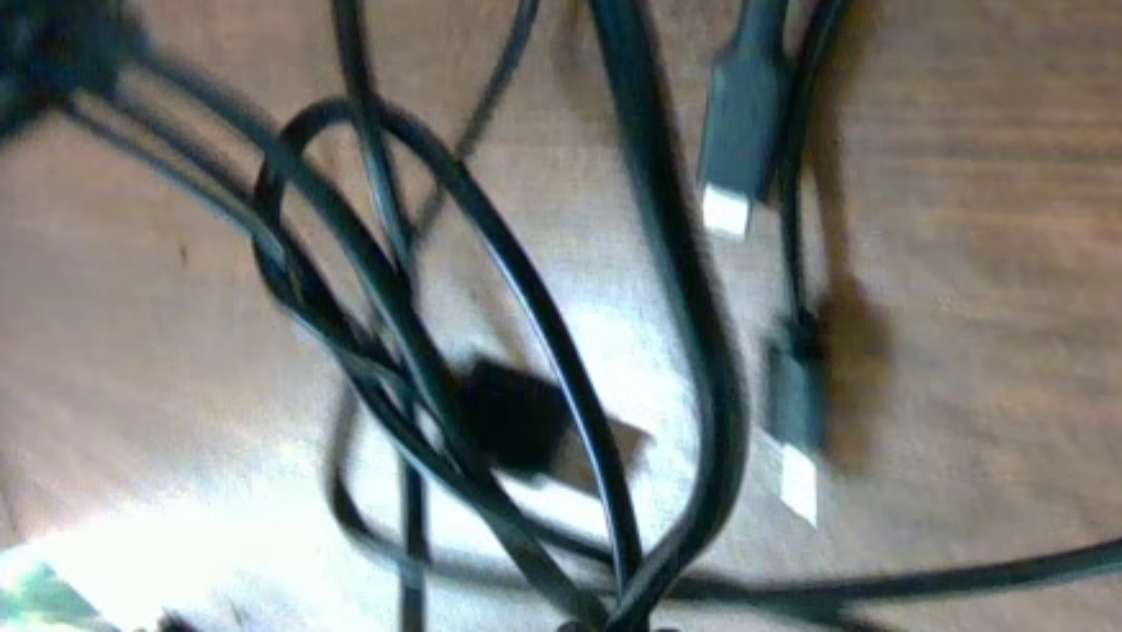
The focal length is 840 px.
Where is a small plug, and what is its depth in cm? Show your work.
Position in the image: (753, 68)
Edges: (710, 97), (784, 109)
Size in the image = √((784 − 710)² + (109 − 97)²) = 75 px
True size ≈ 1.2 cm
Distance from the camera = focal length × true size ÷ size in the image = 840 × 1.2 ÷ 75 = 13.4 cm
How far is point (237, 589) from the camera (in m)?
0.376
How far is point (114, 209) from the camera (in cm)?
33.8
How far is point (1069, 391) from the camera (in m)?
0.120
